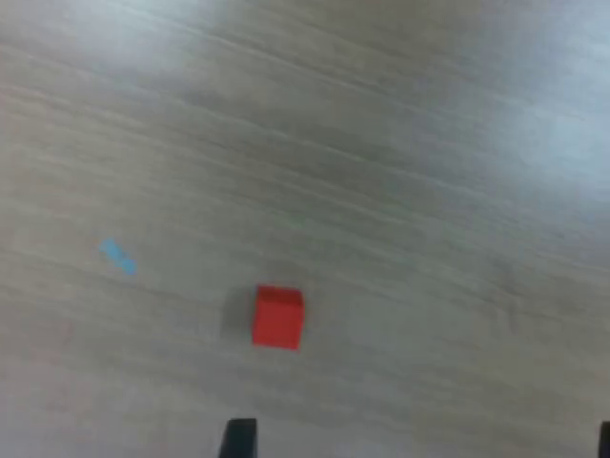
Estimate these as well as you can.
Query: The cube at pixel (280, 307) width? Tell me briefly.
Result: The cube at pixel (280, 307): about 0.025 m.
